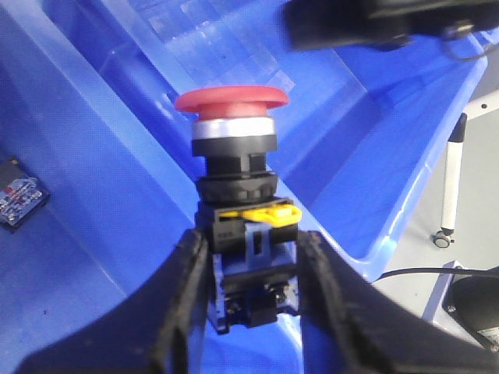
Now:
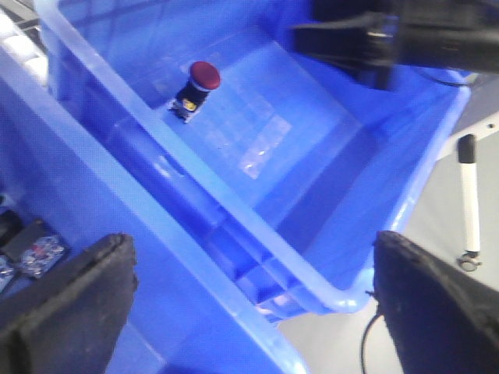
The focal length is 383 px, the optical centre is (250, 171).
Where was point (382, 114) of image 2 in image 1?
[390, 80]
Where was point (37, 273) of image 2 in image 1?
[11, 218]
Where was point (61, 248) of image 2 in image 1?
[40, 193]
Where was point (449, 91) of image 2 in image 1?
[466, 59]
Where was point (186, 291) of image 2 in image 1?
hidden
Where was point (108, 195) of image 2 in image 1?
[103, 133]
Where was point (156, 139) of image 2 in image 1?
[161, 72]
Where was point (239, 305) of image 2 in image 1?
hidden
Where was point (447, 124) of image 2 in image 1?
[466, 92]
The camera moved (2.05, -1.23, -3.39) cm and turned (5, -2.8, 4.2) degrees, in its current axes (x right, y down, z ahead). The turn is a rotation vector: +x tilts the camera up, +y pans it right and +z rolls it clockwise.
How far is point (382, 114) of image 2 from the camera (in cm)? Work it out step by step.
Same point in image 1: (390, 80)
Lens distortion: small
Without the rotation = (390, 80) rotated by (-5, 2.8, -4.2) degrees = (403, 103)
Disparity in x = 403 - 382 = 21 px
Pixels from centre = 403 - 250 = 153 px
Depth = (focal length * move right - pixels from centre * move ahead) / disparity = (383 * 2.05 - 153 * (-3.39)) / 21 = (785.15 - (-518.67)) / 21 = 1303.82 / 21 = 62.1 cm
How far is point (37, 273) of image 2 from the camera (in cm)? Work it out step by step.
Same point in image 1: (11, 218)
Lens distortion: small
Without the rotation = (11, 218) rotated by (-5, 2.8, -4.2) degrees = (38, 267)
Disparity in y = 267 - 273 = -6 px, too small to triangulate
Depth by eye ~ 31.7 cm
